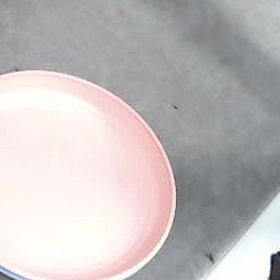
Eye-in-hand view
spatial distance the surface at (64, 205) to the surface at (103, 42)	20.9 cm.
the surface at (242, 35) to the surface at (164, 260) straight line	32.4 cm.
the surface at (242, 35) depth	68.0 cm.
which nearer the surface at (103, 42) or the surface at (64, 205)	The surface at (64, 205).
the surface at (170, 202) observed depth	47.4 cm.
